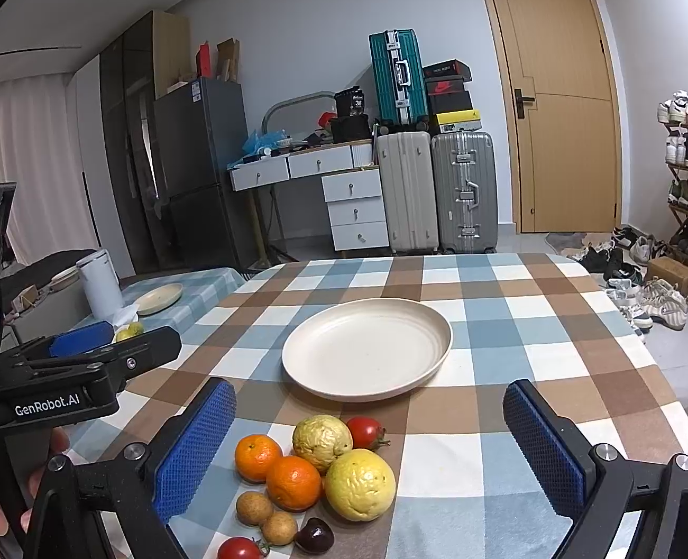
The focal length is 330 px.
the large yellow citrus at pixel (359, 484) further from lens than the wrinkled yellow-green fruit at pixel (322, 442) No.
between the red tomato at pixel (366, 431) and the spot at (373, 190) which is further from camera I think the spot at (373, 190).
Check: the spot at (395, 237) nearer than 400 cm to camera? Yes.
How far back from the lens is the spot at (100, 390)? 0.092 m, roughly.
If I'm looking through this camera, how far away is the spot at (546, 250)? I'd say 1.952 m.
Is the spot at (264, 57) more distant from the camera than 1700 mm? Yes.
